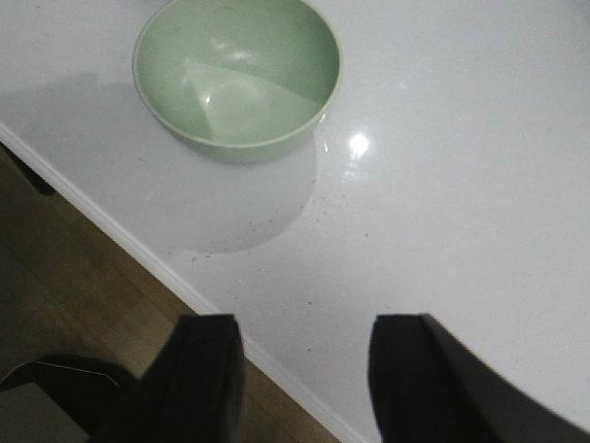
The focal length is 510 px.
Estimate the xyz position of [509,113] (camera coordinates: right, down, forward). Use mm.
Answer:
(165, -83, 394)

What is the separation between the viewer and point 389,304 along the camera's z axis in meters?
0.327

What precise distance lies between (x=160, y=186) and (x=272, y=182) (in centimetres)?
7.8

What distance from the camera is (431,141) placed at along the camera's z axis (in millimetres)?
379

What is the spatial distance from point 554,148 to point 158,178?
29.2 centimetres

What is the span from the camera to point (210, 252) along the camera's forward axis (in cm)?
33.4

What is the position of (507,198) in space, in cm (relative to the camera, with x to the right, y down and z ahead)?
(15.1, -1.7, 36.3)

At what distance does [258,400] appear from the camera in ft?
3.317

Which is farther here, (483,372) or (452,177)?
(452,177)

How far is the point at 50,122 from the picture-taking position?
36.7 cm

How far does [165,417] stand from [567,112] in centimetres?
41.0

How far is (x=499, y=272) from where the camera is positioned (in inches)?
13.39

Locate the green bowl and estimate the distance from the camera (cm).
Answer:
(237, 72), 37.5 cm

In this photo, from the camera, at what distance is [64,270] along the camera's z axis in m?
1.106

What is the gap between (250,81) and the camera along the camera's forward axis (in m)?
0.377

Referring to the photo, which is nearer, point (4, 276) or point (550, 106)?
point (550, 106)

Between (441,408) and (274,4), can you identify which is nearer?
(441,408)

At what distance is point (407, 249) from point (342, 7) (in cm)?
22.0
